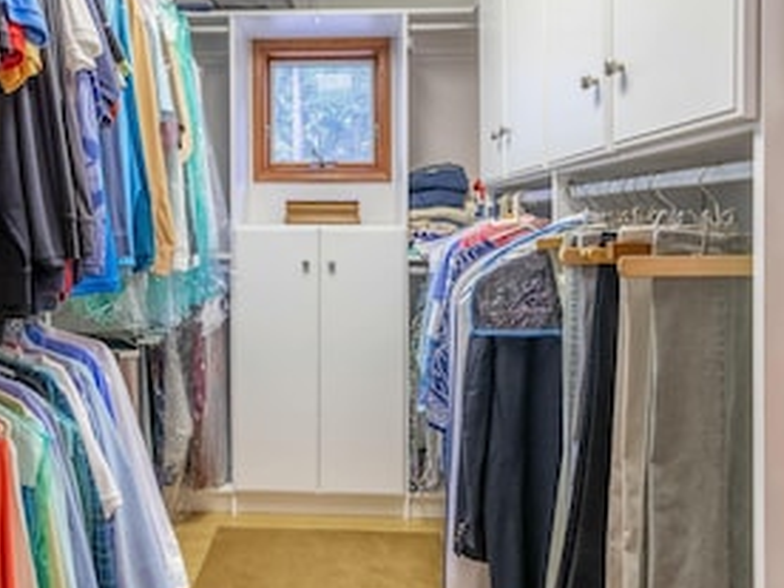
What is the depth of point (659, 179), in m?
1.414
